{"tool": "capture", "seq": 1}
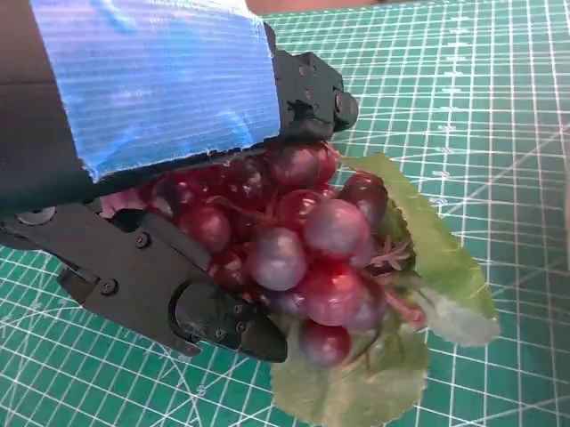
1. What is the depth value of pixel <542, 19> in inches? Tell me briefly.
The camera is 8.8 inches from pixel <542, 19>.
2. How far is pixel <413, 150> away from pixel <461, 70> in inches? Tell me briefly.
2.9 inches
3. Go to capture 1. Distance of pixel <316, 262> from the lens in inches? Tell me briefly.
Its depth is about 4.1 inches.
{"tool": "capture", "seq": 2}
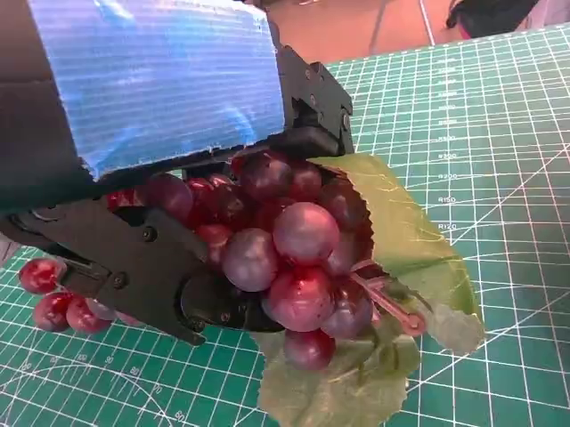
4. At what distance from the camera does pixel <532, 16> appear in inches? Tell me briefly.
I'd estimate 71.9 inches.
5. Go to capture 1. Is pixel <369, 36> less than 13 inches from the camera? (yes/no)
Yes.
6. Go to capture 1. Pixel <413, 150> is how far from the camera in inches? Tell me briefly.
It's roughly 7.2 inches from the lens.
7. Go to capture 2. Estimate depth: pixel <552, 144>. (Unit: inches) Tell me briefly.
The depth is 6.7 inches.
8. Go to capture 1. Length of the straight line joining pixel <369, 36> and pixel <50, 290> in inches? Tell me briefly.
Just about 10.5 inches.
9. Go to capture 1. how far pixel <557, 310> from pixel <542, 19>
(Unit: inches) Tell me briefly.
It's about 7.9 inches.
